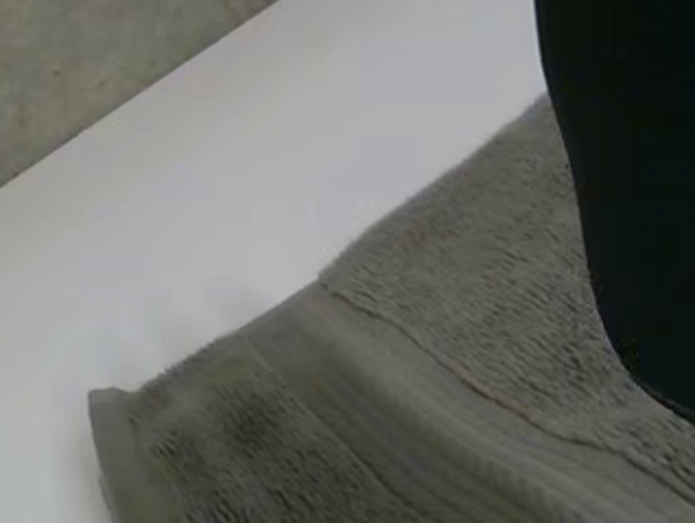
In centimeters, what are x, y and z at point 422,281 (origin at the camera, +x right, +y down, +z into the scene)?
(2.6, 0.7, 31.4)

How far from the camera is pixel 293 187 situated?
1.367 feet

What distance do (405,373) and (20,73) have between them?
1.580ft

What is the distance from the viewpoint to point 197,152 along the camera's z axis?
1.681 feet

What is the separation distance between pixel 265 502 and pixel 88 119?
487 mm

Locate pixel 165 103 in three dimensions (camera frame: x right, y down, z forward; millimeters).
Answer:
(-136, -117, 624)

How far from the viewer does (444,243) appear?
1.069 ft

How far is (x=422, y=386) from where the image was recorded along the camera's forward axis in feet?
0.881

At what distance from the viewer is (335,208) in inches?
14.98

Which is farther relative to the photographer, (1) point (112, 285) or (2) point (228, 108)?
(2) point (228, 108)

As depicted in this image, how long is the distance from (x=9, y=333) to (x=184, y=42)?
1.117 ft

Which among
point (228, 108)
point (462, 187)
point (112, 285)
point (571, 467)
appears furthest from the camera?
point (228, 108)

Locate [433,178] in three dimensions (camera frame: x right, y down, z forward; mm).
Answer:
(35, -35, 364)

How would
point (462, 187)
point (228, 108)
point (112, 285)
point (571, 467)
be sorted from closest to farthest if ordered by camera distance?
point (571, 467)
point (462, 187)
point (112, 285)
point (228, 108)

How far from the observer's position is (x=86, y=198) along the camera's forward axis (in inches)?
21.20

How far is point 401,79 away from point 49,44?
0.320 m

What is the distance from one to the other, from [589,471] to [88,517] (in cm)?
16.4

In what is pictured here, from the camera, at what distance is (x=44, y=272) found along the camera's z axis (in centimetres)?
46.9

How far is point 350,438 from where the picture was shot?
0.264 meters

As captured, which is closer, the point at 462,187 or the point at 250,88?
the point at 462,187

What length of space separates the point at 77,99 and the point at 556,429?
530mm

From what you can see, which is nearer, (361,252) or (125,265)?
(361,252)

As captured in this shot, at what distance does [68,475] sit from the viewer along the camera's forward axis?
310 mm
